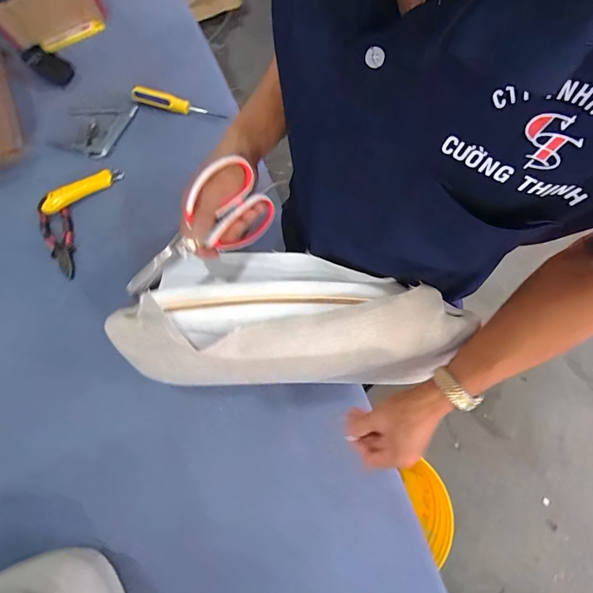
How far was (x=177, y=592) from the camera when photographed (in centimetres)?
48.6

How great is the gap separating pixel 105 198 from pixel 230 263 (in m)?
0.366

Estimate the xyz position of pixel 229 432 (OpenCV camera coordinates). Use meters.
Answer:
(-0.110, 0.223, 0.570)

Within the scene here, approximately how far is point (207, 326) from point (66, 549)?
402 millimetres

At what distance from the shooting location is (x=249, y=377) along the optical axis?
0.496m

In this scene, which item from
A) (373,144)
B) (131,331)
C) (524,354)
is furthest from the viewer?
(131,331)

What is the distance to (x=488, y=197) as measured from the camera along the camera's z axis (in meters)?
0.220

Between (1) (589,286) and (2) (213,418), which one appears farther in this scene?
(2) (213,418)

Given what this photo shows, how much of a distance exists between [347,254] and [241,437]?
0.360 metres

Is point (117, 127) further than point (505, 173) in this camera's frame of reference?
Yes

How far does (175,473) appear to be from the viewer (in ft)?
1.803

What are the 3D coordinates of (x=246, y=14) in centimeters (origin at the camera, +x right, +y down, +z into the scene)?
(-24.7, -139.1, 167.7)

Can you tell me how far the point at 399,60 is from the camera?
0.648ft

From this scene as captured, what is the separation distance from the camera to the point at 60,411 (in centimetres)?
58.1

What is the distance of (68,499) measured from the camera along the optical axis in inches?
21.80

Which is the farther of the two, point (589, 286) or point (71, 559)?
point (71, 559)

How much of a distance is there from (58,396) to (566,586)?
157.4 cm

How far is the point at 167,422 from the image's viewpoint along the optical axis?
58.5 cm

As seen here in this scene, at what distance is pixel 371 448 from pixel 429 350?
0.149m

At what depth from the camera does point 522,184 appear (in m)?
0.203

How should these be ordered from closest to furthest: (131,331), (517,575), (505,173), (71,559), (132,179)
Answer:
(505,173) → (131,331) → (71,559) → (132,179) → (517,575)

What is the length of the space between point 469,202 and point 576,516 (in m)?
1.502

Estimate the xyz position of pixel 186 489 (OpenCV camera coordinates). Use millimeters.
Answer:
(-169, 298, 538)
